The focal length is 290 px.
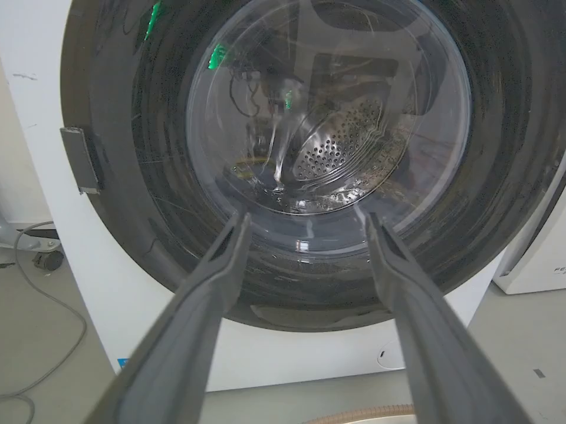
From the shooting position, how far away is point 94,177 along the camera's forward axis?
27.9 centimetres

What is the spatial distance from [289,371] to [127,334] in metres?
0.271

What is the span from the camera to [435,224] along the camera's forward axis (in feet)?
1.163

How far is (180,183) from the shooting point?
0.321 metres

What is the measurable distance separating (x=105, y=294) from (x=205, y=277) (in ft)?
1.281

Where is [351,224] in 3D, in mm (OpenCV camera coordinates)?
(93, 18, 391)

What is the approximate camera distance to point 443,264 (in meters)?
0.355

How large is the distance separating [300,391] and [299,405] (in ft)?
0.080

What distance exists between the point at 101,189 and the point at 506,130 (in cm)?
42.0

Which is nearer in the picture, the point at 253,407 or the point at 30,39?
the point at 30,39

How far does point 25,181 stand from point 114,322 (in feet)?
2.310

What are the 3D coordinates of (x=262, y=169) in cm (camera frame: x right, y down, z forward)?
(-2.7, -5.4, 37.1)

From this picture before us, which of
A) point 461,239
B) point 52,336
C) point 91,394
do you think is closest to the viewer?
point 461,239

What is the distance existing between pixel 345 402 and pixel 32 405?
0.562m

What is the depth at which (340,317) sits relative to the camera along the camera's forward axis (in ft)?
1.265

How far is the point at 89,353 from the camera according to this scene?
0.629 meters

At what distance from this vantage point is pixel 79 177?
27.8 centimetres

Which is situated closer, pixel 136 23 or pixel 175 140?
pixel 136 23

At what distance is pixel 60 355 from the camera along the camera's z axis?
62.6 cm

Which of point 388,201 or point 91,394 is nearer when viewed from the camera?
point 388,201

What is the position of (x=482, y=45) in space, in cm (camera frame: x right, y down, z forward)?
(19.5, -16.5, 25.5)

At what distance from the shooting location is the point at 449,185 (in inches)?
13.45

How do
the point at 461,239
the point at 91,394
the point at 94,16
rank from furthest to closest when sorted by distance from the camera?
1. the point at 91,394
2. the point at 461,239
3. the point at 94,16
